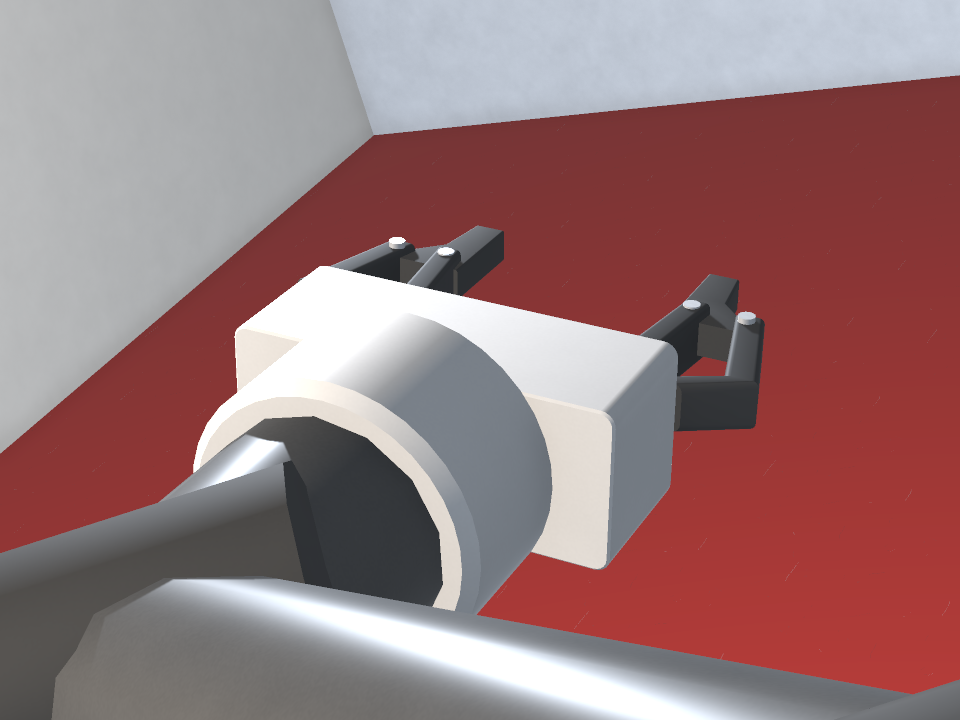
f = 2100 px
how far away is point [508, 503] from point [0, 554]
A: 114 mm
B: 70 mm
A
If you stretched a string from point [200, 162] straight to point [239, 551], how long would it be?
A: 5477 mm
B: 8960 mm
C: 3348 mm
C
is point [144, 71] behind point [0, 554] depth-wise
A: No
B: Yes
B
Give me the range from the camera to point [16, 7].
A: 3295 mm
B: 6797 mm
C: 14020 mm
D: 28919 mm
A
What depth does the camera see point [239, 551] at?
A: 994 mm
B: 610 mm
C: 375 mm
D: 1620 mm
C
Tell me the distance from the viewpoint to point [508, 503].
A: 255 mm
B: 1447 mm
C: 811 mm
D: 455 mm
D
